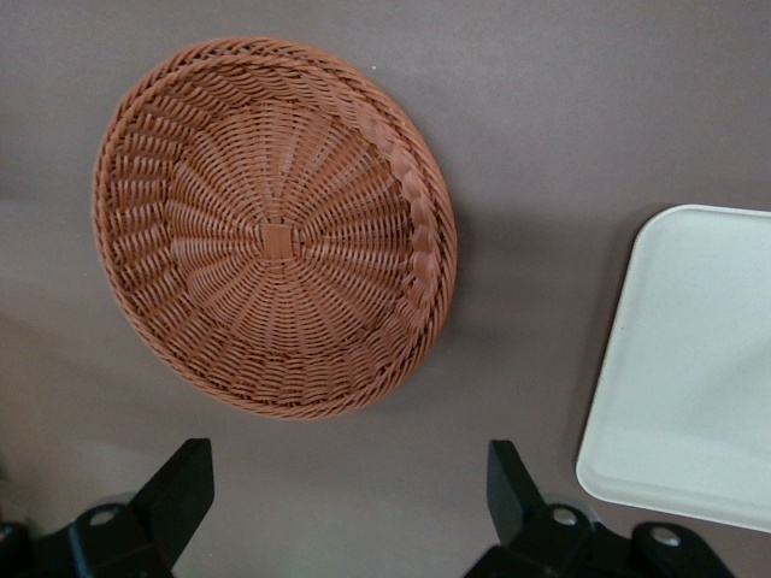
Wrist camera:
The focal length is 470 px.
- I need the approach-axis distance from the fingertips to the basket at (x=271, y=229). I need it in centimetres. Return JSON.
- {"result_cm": 24.2}
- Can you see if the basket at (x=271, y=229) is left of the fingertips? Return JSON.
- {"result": true}
